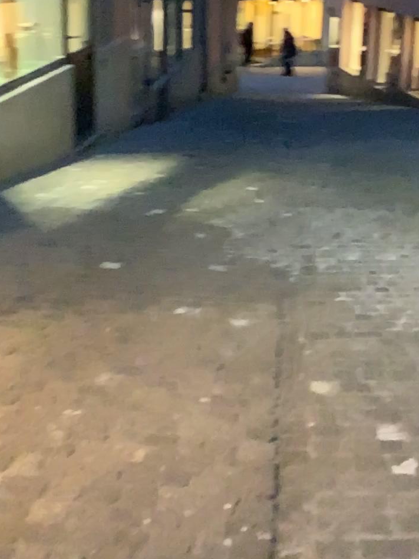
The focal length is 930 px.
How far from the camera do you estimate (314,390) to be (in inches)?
129

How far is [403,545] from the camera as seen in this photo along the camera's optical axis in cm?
237

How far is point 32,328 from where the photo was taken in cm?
377

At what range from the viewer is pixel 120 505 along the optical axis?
250cm

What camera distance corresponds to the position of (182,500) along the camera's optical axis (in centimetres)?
253

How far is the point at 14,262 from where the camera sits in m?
4.70

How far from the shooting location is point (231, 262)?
4.91 m

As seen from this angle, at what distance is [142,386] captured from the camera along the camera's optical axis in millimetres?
3255

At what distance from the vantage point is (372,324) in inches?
156

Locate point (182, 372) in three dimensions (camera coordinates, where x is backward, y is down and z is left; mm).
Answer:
(-3391, 327, 93)
